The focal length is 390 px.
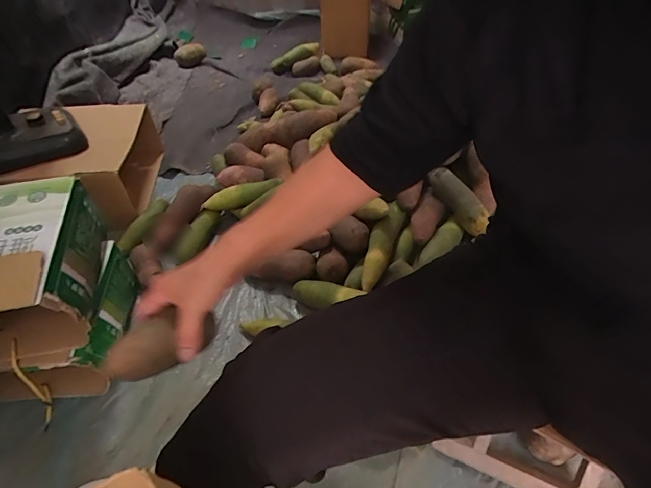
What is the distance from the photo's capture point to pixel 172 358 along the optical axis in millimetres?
411

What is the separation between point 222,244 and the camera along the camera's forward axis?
413 millimetres

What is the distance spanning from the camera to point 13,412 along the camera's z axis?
671 millimetres

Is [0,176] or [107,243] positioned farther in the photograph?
[0,176]

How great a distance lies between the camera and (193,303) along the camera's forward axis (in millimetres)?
394

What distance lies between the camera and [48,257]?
0.56m

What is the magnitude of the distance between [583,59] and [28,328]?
79.8 cm

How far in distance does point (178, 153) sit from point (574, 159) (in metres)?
1.19

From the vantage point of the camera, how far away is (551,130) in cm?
21.5

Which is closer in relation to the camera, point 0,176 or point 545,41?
point 545,41

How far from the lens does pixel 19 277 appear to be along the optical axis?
1.769 ft

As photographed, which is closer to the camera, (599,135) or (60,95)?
(599,135)

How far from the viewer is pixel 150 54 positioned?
1819 mm

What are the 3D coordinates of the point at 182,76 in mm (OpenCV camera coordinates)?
(-637, -741, 1716)

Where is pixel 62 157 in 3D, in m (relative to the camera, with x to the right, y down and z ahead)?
(-0.648, -0.212, 0.950)

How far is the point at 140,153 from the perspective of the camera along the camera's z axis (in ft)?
3.90

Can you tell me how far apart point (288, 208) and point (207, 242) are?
58.6 centimetres

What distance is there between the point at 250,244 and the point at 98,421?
488mm

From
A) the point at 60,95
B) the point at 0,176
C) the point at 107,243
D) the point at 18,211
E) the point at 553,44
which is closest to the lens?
the point at 553,44

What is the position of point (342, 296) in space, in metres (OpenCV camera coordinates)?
(0.032, 0.099, 0.733)

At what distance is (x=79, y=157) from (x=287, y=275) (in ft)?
2.08

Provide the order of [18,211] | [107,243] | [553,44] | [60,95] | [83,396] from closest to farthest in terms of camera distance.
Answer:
[553,44], [18,211], [83,396], [107,243], [60,95]

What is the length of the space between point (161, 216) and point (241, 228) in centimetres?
64.8
